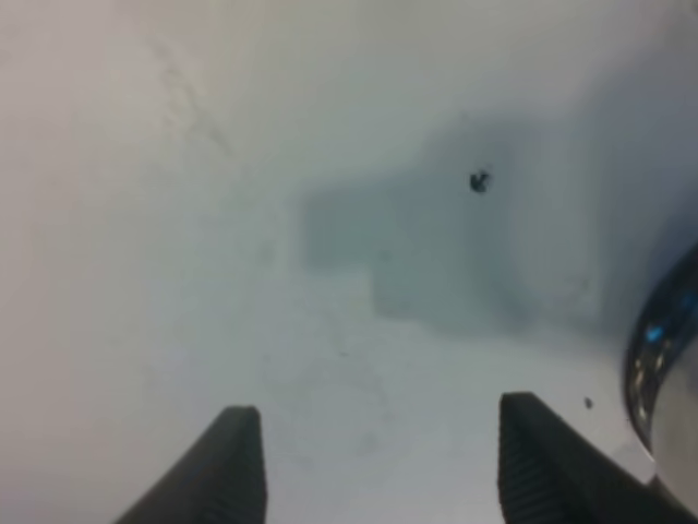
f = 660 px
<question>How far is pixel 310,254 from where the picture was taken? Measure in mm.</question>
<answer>Around 161 millimetres.</answer>
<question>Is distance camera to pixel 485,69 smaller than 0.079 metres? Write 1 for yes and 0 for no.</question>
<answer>0</answer>
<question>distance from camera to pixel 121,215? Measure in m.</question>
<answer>Around 0.161 metres.</answer>
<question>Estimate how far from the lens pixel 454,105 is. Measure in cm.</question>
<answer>Around 14.5 centimetres.</answer>
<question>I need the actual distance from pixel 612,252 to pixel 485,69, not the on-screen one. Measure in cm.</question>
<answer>Around 5.3 centimetres.</answer>
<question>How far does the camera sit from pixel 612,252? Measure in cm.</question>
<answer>Around 15.7 centimetres.</answer>
